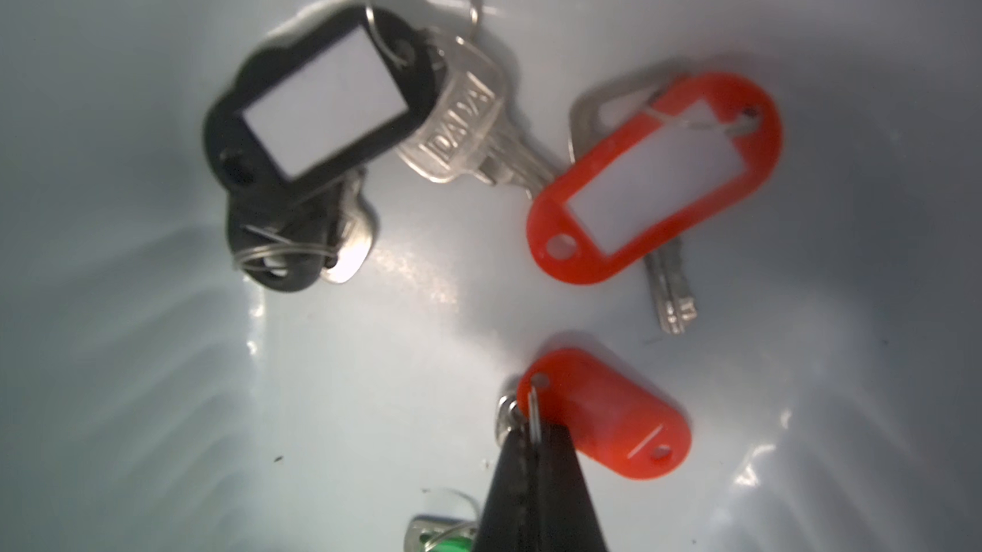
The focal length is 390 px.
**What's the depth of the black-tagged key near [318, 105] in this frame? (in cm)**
6.6 cm.

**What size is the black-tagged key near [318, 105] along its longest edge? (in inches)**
1.7 in.

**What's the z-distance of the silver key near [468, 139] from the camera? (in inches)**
2.9 in.

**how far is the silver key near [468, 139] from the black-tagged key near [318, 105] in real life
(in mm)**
26 mm.

